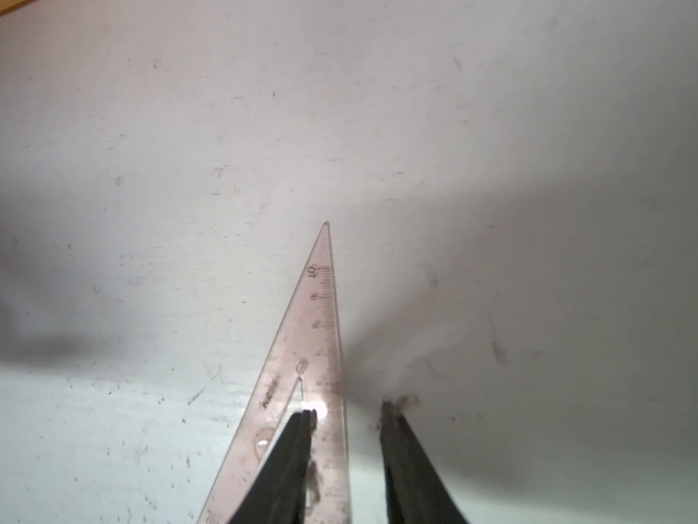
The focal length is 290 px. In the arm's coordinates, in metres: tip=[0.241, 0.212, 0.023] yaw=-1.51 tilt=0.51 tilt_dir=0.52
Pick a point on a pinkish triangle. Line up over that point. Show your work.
Pinkish triangle: pixel (312, 345)
Where the gripper would land: (354, 401)
Error right in the image ≈ -0.017 m
Error up in the image ≈ 0.019 m
Image right, in the arm's axes = (cos(yaw), sin(yaw)) = (cos(-1.51), sin(-1.51)) = (0.061, -0.998)
Image up, in the arm's axes = (-sin(yaw), cos(yaw)) = (0.998, 0.061)
Move = error right × image right + error up × image up = -0.017 × (0.061, -0.998) + 0.019 × (0.998, 0.061) = (0.018, 0.018) m
New position = tip + move = (0.241, 0.212) + (0.018, 0.018) = (0.259, 0.230) m
Distance to move = √(0.018² + 0.018²) = 0.025 m
Lined up before the move (within 0.02 m)? 0.025 ≥ 0.02, so no
